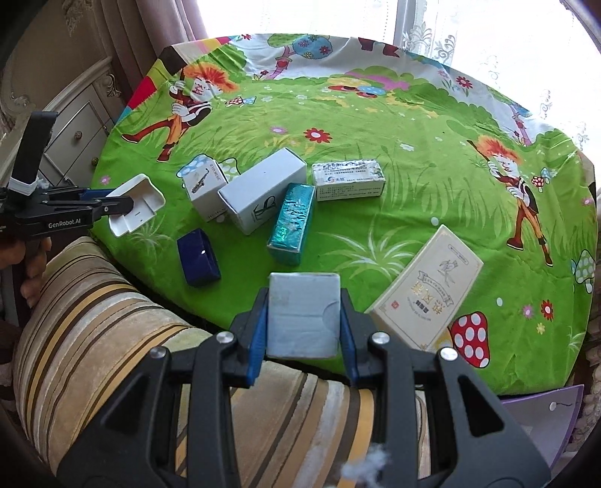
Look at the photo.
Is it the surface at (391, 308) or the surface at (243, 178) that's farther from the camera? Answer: surface at (243, 178)
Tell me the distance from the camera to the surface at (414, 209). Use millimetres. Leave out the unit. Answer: 233
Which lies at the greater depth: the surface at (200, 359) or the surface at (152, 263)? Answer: surface at (152, 263)
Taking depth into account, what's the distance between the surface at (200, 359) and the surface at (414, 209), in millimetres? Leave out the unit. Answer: 240
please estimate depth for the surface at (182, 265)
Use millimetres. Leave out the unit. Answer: 189
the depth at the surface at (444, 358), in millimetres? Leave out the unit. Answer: 62
